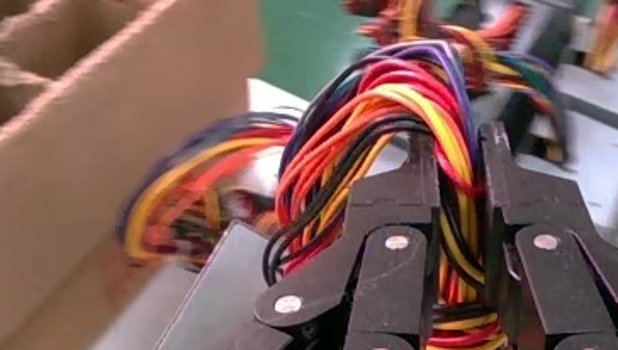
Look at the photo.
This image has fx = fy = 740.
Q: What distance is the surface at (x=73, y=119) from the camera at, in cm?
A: about 48.3 centimeters
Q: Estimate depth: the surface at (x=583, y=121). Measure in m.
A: about 0.449 meters
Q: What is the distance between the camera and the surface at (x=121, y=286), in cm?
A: about 60.4 centimeters
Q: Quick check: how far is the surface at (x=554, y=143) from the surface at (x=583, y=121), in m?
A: about 0.038 meters
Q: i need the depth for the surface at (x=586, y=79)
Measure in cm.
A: about 46.6 centimeters
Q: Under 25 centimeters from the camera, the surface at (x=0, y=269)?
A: no
